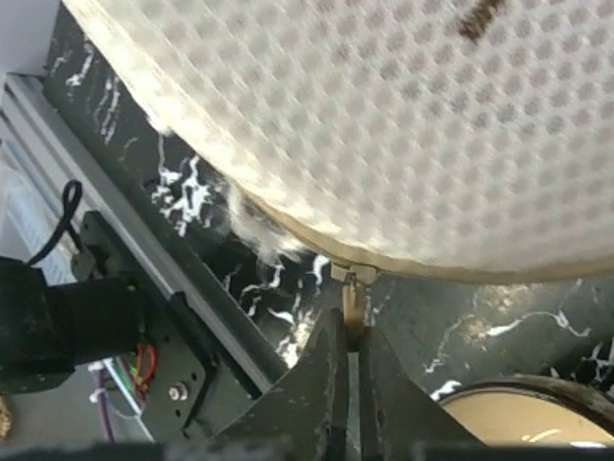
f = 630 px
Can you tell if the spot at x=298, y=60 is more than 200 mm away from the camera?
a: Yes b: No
b
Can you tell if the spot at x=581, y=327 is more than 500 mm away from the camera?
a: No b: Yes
a
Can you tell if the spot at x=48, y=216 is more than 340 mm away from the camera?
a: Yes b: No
a
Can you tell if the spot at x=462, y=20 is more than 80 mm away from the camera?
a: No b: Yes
b
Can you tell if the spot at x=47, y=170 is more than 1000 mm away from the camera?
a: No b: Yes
a
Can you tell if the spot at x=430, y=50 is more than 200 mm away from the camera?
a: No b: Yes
a
